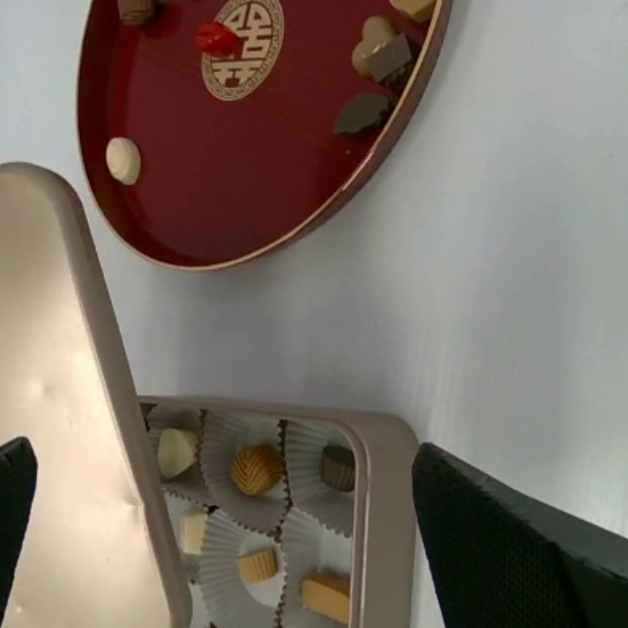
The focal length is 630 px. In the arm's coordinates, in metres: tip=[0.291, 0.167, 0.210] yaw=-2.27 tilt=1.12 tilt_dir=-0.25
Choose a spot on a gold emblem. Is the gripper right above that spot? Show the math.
Gold emblem: at (219, 72)
Spot straight below the gripper: (505, 443)
Offset right in the picture ≈ -0.173 m
Offset up in the picture ≈ 0.243 m
Picture right, in the arm's axes = (cos(yaw), sin(yaw)) = (cos(-2.27), sin(-2.27)) = (-0.644, -0.765)
Picture up, in the arm's axes = (-sin(yaw), cos(yaw)) = (0.765, -0.644)
Move = offset right × picture right + offset up × picture up = -0.173 × (-0.644, -0.765) + 0.243 × (0.765, -0.644) = (0.297, -0.024) m
Goal = tip + move = (0.291, 0.167) + (0.297, -0.024) = (0.588, 0.143) m
Length of the move = √(0.297² + (-0.024)²) = 0.298 m
Lined up (within 0.02 m)? 0.298 ≥ 0.02, so no
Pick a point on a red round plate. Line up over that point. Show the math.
Red round plate: at (247, 166)
Spot straight below the gripper: (505, 443)
Offset right in the picture ≈ -0.150 m
Offset up in the picture ≈ 0.173 m
Picture right, in the arm's axes = (cos(yaw), sin(yaw)) = (cos(-2.27), sin(-2.27)) = (-0.644, -0.765)
Picture up, in the arm's axes = (-sin(yaw), cos(yaw)) = (0.765, -0.644)
Move = offset right × picture right + offset up × picture up = -0.150 × (-0.644, -0.765) + 0.173 × (0.765, -0.644) = (0.229, 0.003) m
Goal = tip + move = (0.291, 0.167) + (0.229, 0.003) = (0.520, 0.170) m
Length of the move = √(0.229² + 0.003²) = 0.229 m
Lined up before moving (within 0.02 m)? 0.229 ≥ 0.02, so no
